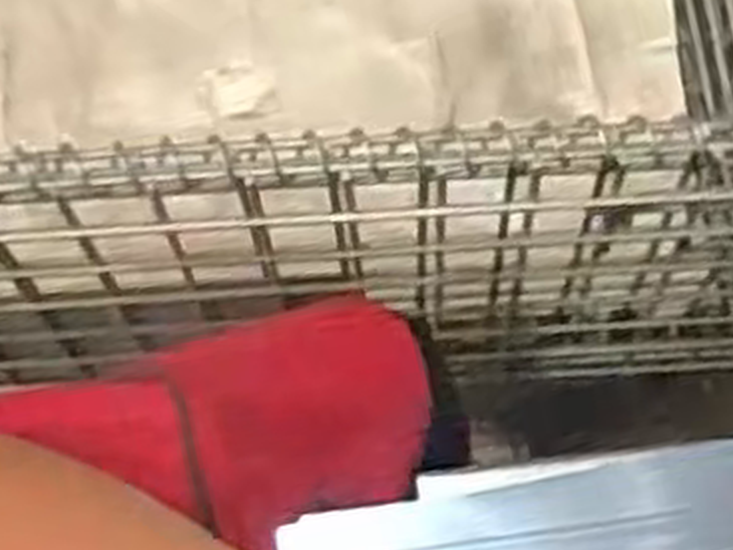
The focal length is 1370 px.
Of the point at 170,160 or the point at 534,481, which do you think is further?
the point at 170,160

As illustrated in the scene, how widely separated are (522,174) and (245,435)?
249mm

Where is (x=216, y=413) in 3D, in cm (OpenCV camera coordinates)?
(-6.6, 6.1, 60.4)

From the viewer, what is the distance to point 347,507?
0.582m

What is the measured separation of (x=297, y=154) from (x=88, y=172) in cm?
10.7

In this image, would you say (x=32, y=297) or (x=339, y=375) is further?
(x=32, y=297)

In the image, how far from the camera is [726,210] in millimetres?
782

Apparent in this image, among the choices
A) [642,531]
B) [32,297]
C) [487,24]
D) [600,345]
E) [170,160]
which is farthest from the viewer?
[487,24]

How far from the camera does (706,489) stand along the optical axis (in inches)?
22.78

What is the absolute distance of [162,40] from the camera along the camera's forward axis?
112.4 centimetres

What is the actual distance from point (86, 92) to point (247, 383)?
1.766 ft

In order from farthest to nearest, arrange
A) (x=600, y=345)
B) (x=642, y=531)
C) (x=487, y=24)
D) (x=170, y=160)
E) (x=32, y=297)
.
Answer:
1. (x=487, y=24)
2. (x=600, y=345)
3. (x=32, y=297)
4. (x=170, y=160)
5. (x=642, y=531)

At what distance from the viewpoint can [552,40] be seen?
110.1 centimetres

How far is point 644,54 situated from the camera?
111.6 centimetres

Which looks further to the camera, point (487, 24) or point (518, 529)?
point (487, 24)

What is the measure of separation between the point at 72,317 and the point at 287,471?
1.044 ft

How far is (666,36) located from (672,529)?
633mm

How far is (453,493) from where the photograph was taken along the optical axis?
0.587 meters

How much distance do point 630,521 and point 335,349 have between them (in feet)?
0.500

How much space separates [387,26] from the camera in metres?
1.111

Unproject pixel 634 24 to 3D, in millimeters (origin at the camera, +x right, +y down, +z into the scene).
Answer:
(219, -204, 1112)

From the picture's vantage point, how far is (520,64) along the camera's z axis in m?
1.111

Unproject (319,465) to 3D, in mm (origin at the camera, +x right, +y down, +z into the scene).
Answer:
(-20, 82, 588)
